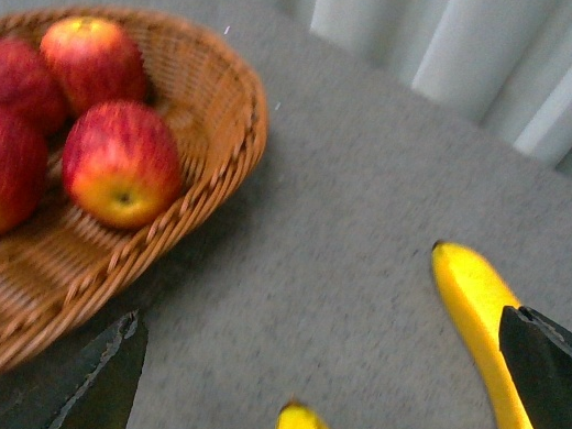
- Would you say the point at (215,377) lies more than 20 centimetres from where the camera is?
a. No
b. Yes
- b
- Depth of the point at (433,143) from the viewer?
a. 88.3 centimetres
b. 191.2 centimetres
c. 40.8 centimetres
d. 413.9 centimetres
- c
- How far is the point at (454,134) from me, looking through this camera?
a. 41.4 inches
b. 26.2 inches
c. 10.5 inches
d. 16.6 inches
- d
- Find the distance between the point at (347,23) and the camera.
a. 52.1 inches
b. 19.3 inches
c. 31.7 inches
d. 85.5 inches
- b
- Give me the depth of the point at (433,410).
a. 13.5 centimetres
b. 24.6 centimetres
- b
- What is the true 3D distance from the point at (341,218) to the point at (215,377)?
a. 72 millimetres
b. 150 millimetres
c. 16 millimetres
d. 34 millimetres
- b
